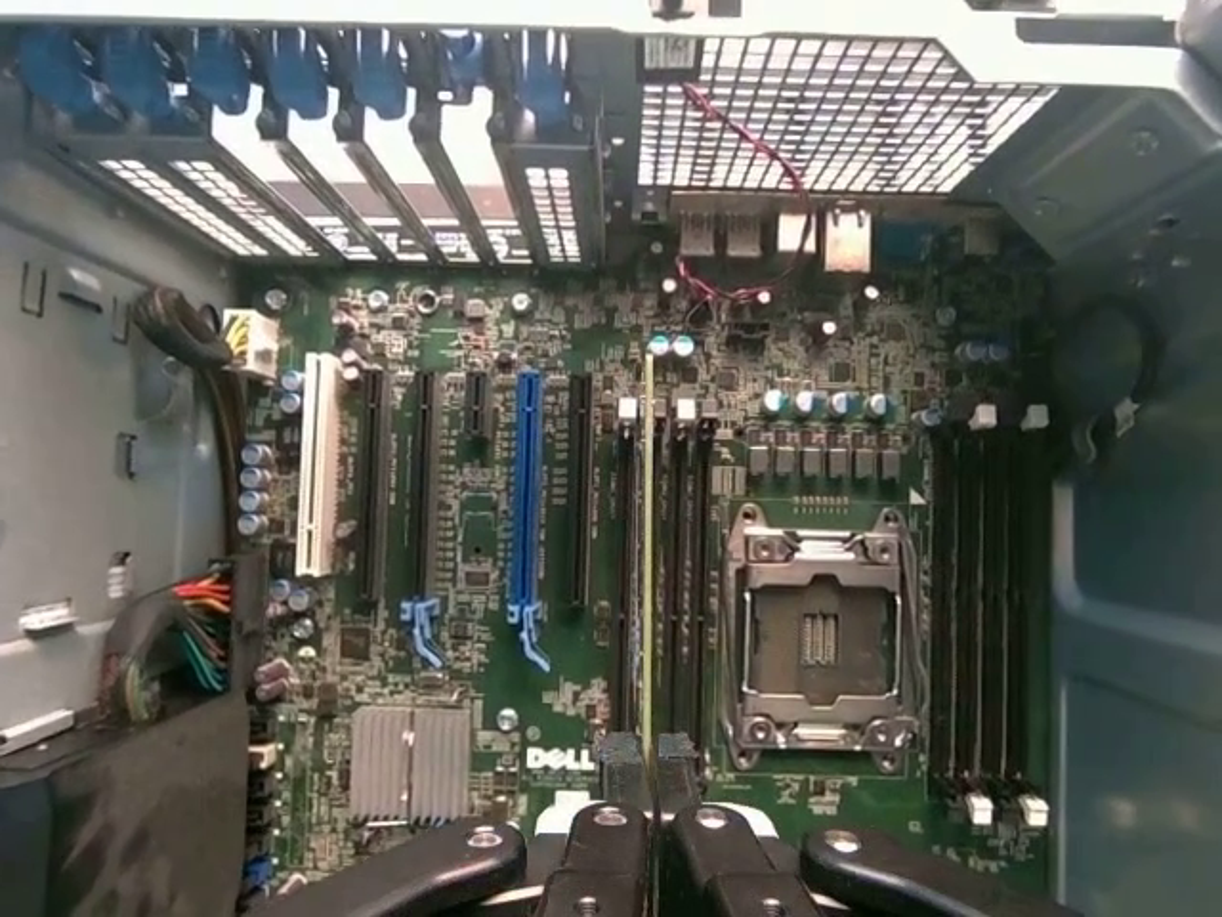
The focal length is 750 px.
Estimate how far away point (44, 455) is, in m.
0.209
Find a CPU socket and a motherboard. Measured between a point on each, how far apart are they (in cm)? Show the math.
CPU socket: at (821, 635), depth ~ 29.5 cm
Motherboard: at (566, 511), depth ~ 30.0 cm
Difference in the image plane ~ 11.2 cm
Depth difference = 30.0 - 29.5 = 0.5 cm
Total distance = sqrt(difference in the image plane**2 + depth difference**2) = sqrt(11.2**2 + 0.5**2) = 11.2 cm
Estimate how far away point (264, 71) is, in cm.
19.2
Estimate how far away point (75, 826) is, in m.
0.188
